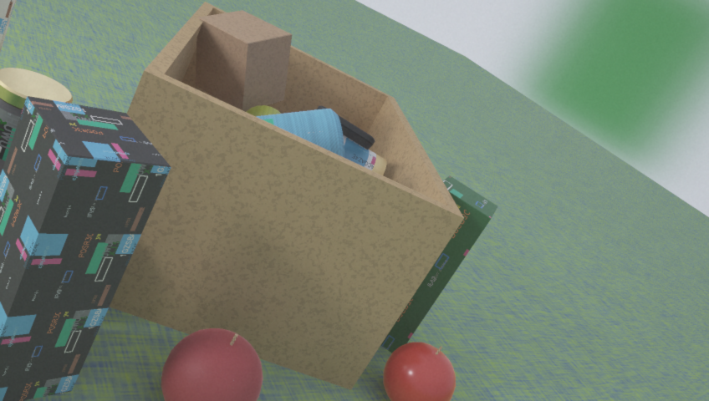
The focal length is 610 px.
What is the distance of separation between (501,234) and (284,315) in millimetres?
910

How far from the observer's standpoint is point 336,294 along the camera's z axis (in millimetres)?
580

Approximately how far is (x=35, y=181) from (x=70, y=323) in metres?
0.110

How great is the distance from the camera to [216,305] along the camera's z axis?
22.52 inches

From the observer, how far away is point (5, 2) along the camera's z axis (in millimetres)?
559

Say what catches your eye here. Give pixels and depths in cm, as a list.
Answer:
- box (67,236): 37.5 cm

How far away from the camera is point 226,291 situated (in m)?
0.567

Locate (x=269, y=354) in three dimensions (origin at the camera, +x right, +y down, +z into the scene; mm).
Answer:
(-83, 152, 603)

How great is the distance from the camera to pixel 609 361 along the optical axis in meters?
1.059

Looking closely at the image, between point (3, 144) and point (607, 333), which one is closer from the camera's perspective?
point (3, 144)

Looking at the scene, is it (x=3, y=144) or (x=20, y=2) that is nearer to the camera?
(x=3, y=144)

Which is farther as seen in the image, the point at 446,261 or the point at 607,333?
the point at 607,333

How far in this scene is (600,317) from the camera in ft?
4.061

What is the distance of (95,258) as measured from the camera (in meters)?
0.399

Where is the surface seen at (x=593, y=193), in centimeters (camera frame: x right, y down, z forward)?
(103.2, -3.1, 264.8)

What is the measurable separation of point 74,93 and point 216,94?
303 mm

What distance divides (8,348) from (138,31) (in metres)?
1.101

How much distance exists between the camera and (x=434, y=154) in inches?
69.70
